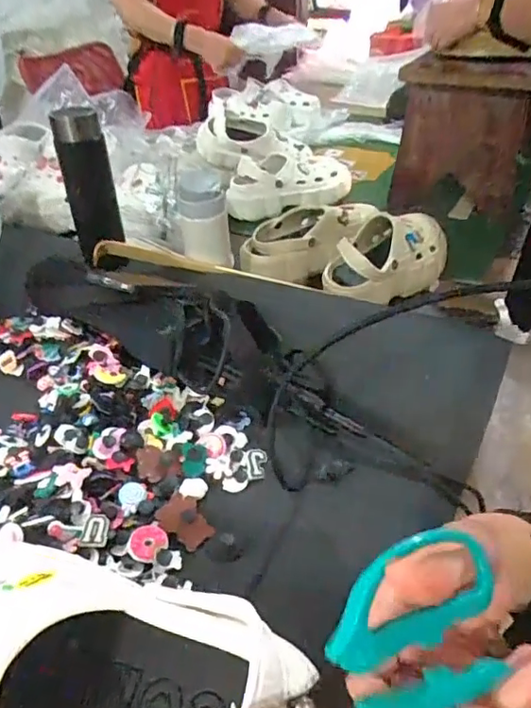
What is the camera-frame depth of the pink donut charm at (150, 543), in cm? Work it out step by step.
Opposite edges: (126, 544), (168, 544)
Physical size across the line of sight ≈ 3.1 cm
Size in the image = 168 - 126 = 42 px
Focal length ≈ 560 px
Depth = focal length · physical size / size in the image = 560 · 3.1 / 42 = 41.3 cm
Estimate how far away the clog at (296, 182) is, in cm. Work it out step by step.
Opposite edges: (226, 192), (352, 176)
Physical size across the line of sight ≈ 27.2 cm
Size in the image = √((352 - 226)² + (192 - 176)²) = 127 px
Depth = focal length · physical size / size in the image = 560 · 27.2 / 127 = 119.9 cm
